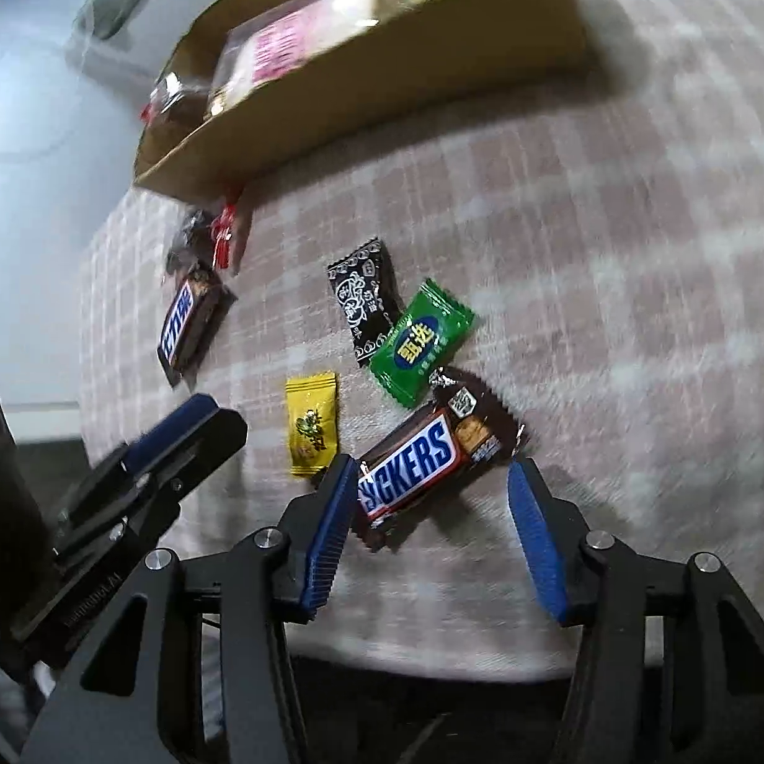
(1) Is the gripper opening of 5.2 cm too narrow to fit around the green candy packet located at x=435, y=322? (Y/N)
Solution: N.
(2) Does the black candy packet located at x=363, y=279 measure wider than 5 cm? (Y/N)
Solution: N.
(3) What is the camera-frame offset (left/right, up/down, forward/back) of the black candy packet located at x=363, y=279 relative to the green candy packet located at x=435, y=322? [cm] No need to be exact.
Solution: 3 cm to the left / 2 cm up / 1 cm forward.
